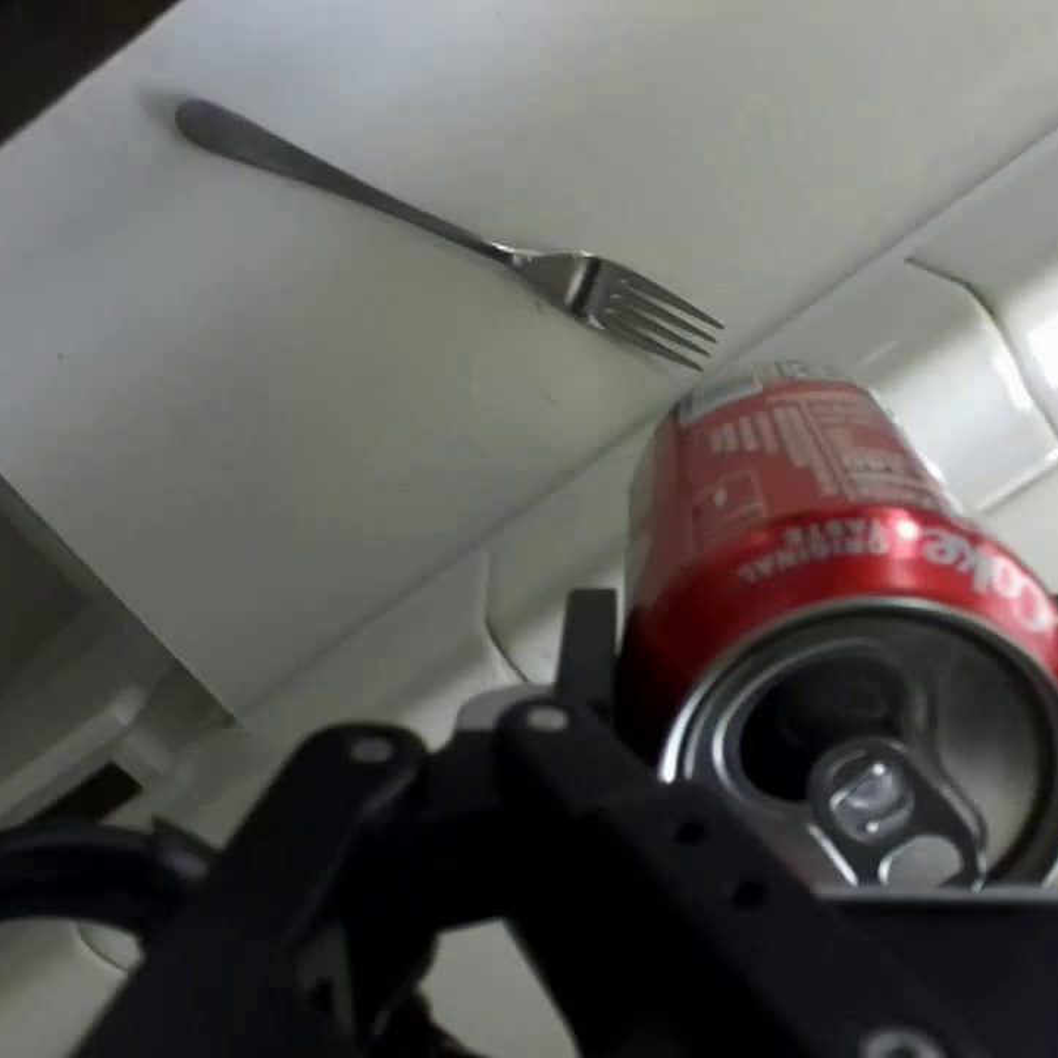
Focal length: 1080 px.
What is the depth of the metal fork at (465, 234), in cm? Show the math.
True size ≈ 17.9 cm
Endpoints: (177, 106), (710, 343)
Size in pixels = √((710 - 177)² + (343 - 106)²) = 583 px
Distance = focal length · true size / size in pixels = 1080 · 17.9 / 583 = 33.2 cm
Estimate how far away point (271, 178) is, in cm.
33.7
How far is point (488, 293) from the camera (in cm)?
35.4
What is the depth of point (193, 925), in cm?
8.9
